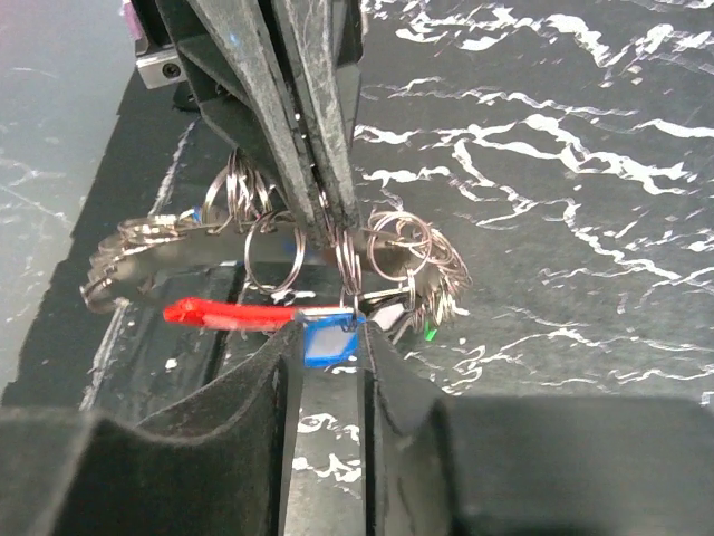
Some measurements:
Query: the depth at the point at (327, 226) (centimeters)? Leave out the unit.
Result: 12.1
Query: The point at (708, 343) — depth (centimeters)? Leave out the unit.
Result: 28.2
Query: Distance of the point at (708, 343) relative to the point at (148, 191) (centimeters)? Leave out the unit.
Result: 36.9
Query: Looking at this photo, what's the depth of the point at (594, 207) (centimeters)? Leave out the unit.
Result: 32.1
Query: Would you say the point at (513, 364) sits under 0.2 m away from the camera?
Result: Nope.
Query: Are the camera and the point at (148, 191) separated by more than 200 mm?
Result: Yep.
